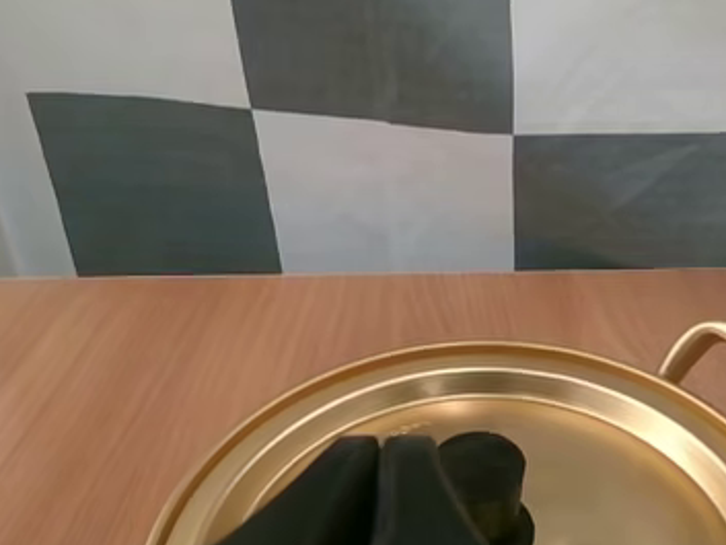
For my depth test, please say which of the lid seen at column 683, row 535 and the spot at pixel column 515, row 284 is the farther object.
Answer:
The spot at pixel column 515, row 284
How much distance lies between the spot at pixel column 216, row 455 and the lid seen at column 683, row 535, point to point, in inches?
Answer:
About 5.1 inches
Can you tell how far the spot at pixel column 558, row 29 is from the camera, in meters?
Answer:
About 0.418 meters
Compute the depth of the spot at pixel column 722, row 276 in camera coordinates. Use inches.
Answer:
About 17.0 inches
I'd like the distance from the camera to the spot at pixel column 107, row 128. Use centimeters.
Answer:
About 52.3 centimeters
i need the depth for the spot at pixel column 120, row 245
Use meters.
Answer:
About 0.568 meters
